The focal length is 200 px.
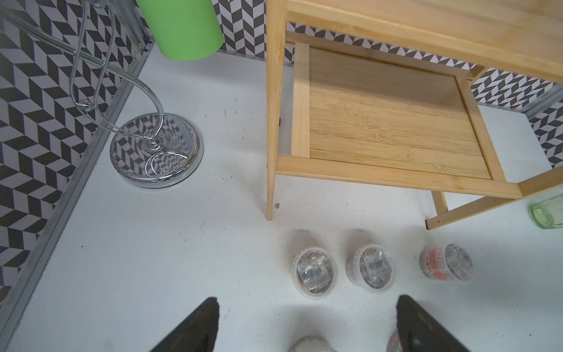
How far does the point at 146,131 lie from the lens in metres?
0.382

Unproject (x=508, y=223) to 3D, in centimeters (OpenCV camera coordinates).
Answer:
(50.1, 7.8, 46.6)

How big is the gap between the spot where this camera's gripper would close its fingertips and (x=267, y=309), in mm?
262

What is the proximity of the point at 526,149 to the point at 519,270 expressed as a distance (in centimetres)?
38.1

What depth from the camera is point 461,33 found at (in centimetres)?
11.3

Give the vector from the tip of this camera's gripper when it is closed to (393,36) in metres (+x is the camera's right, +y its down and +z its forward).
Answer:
(0.052, -0.127, 0.011)

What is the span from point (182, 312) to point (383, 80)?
0.458 meters

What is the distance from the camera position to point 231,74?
1.617 ft

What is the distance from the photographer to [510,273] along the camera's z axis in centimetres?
41.7

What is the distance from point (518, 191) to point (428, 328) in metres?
0.325

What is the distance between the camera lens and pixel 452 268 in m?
0.335

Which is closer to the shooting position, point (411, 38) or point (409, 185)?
point (411, 38)

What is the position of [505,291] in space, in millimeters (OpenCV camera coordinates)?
(424, 198, 399)

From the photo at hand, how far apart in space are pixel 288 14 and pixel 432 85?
0.335m

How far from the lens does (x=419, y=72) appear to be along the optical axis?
0.336 m

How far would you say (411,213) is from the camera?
1.411 ft

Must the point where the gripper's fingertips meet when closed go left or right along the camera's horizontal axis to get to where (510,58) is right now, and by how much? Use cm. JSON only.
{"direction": "right", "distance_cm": 12.6}

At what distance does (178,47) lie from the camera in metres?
0.242

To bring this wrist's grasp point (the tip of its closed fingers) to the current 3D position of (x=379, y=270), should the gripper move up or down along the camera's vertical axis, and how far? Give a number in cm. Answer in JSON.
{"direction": "down", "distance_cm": 7.3}

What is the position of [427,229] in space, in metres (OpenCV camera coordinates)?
(0.280, 0.083, 0.423)

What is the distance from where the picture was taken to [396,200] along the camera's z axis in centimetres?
43.7

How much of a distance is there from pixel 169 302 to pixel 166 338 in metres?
0.295

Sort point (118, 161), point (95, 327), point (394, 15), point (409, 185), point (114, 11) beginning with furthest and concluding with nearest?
point (114, 11)
point (118, 161)
point (95, 327)
point (409, 185)
point (394, 15)

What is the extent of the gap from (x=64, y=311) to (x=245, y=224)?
0.263 metres

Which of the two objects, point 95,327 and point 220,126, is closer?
point 95,327

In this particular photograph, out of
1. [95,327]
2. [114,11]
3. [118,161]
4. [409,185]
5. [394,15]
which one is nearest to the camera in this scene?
[394,15]

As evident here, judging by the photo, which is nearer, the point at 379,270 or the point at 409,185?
the point at 409,185
